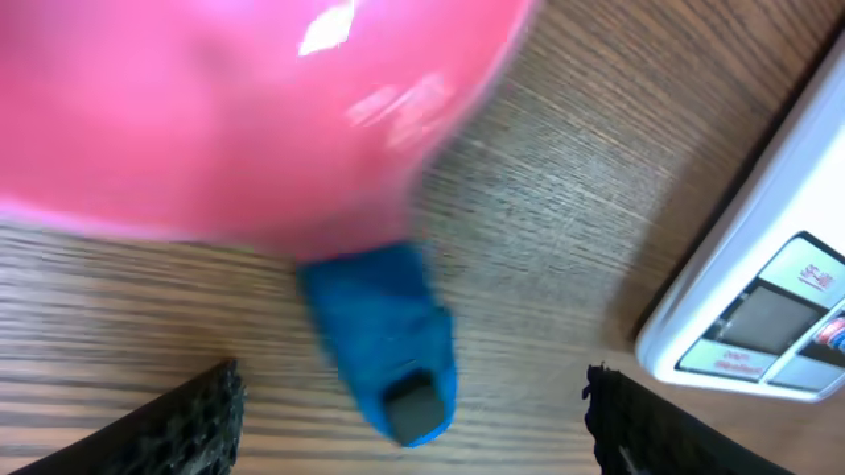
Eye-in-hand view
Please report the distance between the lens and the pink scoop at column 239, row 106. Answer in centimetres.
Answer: 7.4 cm.
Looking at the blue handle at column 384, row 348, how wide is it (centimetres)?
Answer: 3.0 cm.
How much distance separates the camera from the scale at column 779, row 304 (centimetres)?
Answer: 13.9 cm.
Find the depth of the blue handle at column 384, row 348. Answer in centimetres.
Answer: 9.5 cm.
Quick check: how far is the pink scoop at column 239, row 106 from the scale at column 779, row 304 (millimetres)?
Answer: 169 mm.
